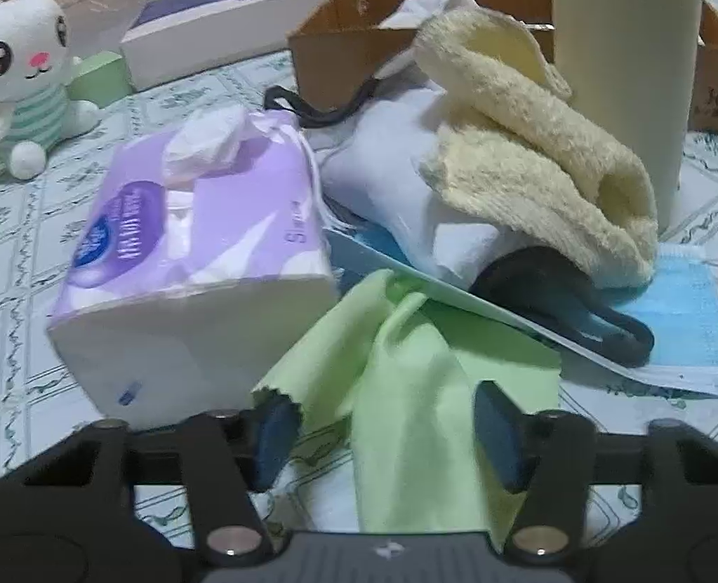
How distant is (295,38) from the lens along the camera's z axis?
0.328 metres

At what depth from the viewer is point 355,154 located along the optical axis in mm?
237

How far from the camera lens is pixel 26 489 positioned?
66 mm

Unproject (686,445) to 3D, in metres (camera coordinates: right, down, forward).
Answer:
(0.060, 0.029, 0.080)

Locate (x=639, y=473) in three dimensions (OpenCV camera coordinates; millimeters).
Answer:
(51, 35, 83)

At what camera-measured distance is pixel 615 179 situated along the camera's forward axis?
0.190 m

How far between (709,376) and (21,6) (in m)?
0.521

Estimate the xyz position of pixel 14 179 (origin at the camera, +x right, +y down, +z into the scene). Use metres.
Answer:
(-0.307, -0.094, 0.384)

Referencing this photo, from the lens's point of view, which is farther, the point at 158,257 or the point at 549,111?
the point at 549,111

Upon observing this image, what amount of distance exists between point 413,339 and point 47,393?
16.4 cm

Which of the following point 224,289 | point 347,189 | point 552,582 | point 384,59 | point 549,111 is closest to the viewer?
point 552,582

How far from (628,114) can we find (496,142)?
60 mm

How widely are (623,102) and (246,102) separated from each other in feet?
1.019

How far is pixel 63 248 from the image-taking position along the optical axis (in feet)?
0.942

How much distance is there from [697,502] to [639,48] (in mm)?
176

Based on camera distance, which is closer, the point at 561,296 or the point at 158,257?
the point at 158,257

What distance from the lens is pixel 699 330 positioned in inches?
7.09

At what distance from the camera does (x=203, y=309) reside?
0.497 ft

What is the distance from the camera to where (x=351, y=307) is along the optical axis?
0.161 m

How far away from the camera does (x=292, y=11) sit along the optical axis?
0.480 meters

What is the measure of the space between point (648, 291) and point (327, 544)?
0.633ft

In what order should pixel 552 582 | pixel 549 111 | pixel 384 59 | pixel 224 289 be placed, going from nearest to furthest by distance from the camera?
pixel 552 582, pixel 224 289, pixel 549 111, pixel 384 59

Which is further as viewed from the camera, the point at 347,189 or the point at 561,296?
the point at 347,189
